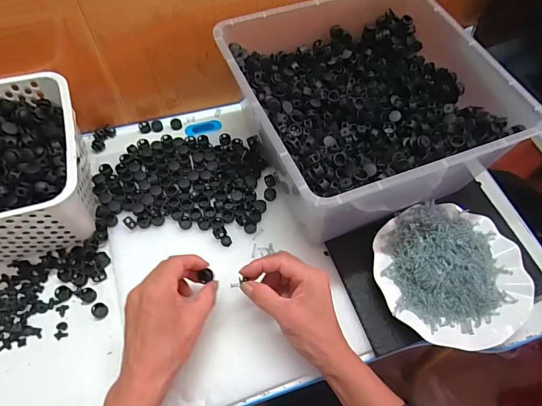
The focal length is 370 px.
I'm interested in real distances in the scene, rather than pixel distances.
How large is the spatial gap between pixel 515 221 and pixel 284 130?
34.5cm

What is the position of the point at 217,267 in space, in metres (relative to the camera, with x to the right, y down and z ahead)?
(-0.068, 0.084, 0.477)

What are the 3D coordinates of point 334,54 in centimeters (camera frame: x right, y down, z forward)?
(9.7, -22.2, 58.5)

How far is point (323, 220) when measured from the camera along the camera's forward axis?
1.396ft

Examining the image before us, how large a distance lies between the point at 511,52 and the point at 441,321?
0.435 metres

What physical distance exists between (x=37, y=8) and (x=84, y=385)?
457 mm

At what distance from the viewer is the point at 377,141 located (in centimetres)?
51.5

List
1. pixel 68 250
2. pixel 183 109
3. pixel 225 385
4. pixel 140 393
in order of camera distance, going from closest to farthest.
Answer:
pixel 140 393 → pixel 225 385 → pixel 68 250 → pixel 183 109

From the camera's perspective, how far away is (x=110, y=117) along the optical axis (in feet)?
1.994

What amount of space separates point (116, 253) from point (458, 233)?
1.428 ft

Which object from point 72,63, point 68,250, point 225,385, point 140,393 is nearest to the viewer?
point 140,393

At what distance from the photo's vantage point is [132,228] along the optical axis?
1.622ft

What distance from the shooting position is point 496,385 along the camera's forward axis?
1.070 metres

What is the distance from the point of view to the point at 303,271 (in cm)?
38.4

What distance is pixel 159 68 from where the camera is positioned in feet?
1.841

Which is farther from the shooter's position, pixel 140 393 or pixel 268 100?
pixel 268 100

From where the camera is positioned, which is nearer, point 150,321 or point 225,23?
point 150,321

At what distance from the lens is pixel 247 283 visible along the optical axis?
39.2 cm

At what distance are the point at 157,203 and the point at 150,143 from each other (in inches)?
4.22

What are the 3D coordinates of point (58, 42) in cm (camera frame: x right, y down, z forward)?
(-28.4, -21.3, 53.6)

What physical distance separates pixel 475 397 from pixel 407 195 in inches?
39.24

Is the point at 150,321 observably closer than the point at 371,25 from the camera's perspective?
Yes

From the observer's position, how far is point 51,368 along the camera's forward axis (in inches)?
16.24
